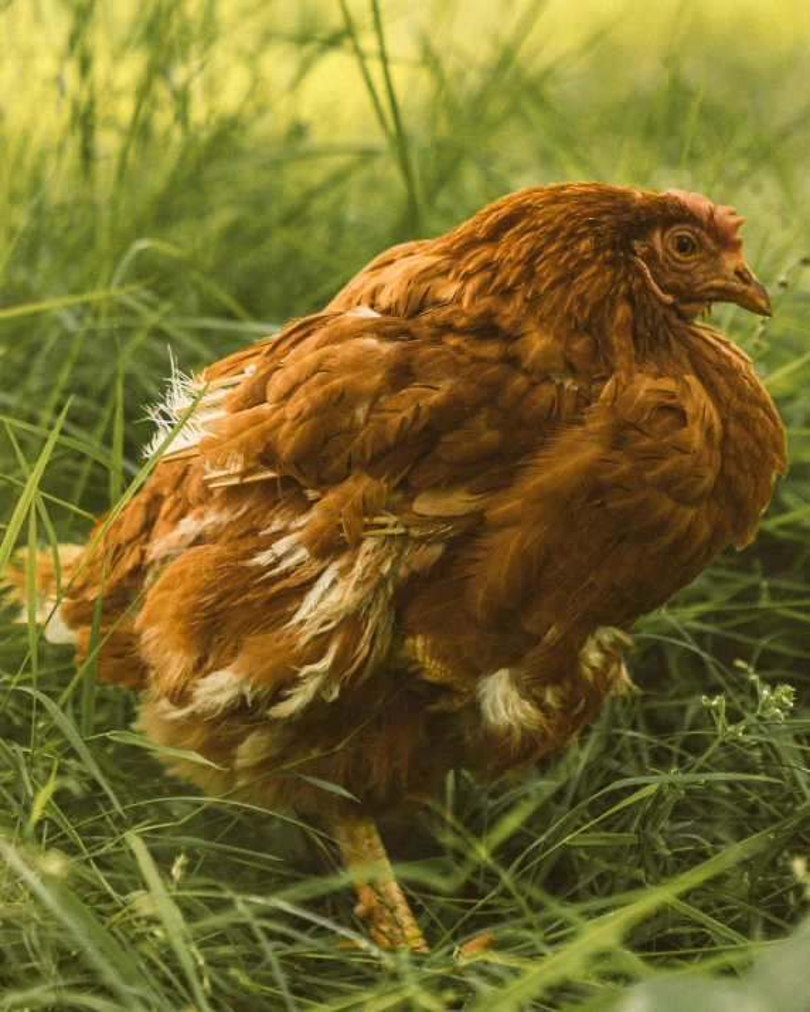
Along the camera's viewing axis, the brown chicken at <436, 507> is 30 inches out.
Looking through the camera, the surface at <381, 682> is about 31 inches away.
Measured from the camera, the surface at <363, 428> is 30 inches away.
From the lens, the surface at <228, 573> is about 31 inches away.
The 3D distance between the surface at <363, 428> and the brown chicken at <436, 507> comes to 2 inches.
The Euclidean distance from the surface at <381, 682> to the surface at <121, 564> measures 6 inches.
